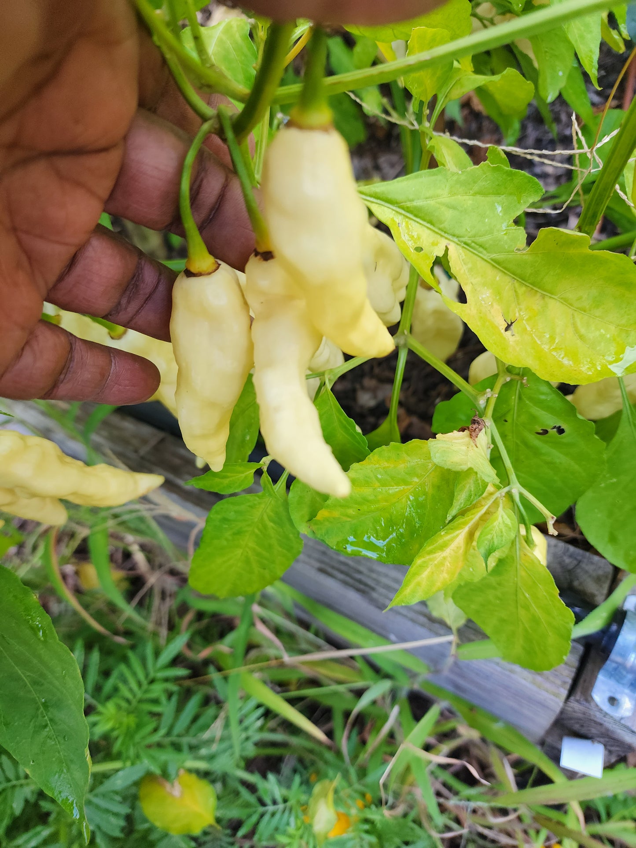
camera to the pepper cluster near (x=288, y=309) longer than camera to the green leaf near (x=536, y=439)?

Nope

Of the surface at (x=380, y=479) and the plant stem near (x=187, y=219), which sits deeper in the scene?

The surface at (x=380, y=479)

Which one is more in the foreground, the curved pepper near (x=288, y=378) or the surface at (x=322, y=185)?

The surface at (x=322, y=185)

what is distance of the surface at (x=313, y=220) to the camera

About 16.3 cm

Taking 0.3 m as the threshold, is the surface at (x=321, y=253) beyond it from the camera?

Nope

